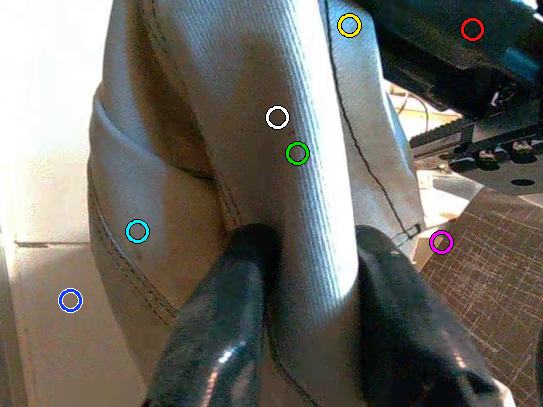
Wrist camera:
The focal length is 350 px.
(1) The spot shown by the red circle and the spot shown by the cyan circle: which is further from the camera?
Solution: I'd go with the spot shown by the cyan circle.
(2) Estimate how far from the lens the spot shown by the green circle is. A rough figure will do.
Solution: Close to 0.07 metres.
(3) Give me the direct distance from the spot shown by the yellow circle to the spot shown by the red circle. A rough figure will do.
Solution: 0.03 metres or so.
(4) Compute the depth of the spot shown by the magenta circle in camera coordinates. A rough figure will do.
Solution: Roughly 0.66 metres.
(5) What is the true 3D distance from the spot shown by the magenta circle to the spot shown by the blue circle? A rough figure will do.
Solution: It comes to 0.62 metres.
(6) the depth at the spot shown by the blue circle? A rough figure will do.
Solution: It's 0.31 metres away.
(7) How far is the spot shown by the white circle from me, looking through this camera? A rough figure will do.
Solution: Looks like 0.07 metres.
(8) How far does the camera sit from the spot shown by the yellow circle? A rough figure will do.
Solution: Approximately 0.07 metres.
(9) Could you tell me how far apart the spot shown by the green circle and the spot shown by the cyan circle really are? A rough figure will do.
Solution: About 0.07 metres apart.
